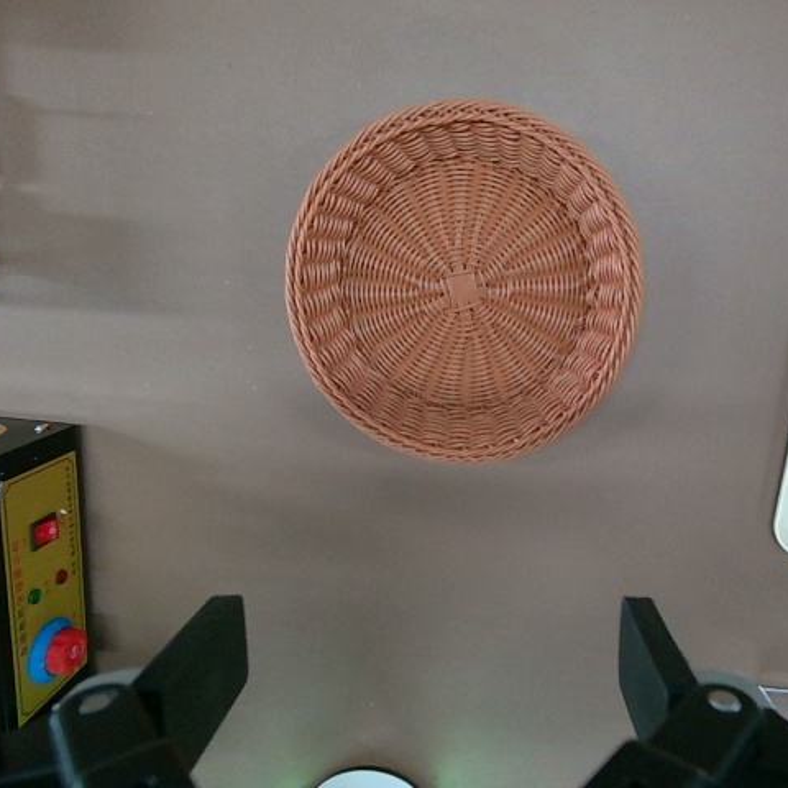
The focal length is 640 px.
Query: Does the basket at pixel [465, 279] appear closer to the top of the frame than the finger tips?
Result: Yes.
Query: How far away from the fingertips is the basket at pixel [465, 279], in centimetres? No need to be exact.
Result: About 43 cm.
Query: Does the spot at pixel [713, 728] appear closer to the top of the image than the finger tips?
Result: No.
